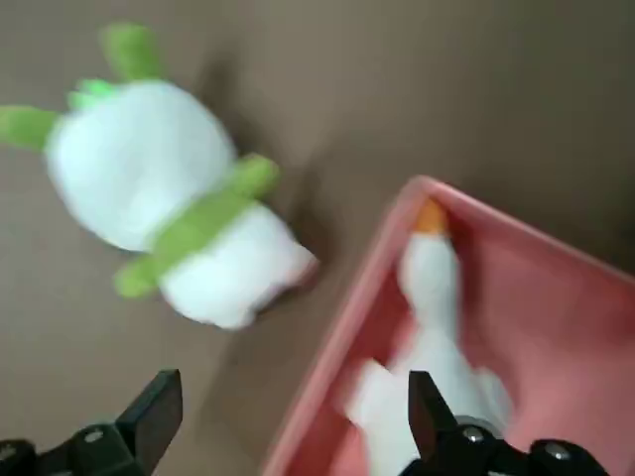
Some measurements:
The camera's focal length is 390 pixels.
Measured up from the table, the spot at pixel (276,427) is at 0 cm.
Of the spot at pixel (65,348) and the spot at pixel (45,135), the spot at pixel (45,135) is higher.
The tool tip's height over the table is 22 cm.
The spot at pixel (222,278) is 8 cm above the table.
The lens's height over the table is 37 cm.
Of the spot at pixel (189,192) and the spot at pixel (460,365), the spot at pixel (189,192) is lower.
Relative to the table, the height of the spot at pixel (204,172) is 8 cm.
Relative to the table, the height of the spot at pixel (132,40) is 7 cm.
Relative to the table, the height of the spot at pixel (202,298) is 7 cm.
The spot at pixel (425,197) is 9 cm above the table.
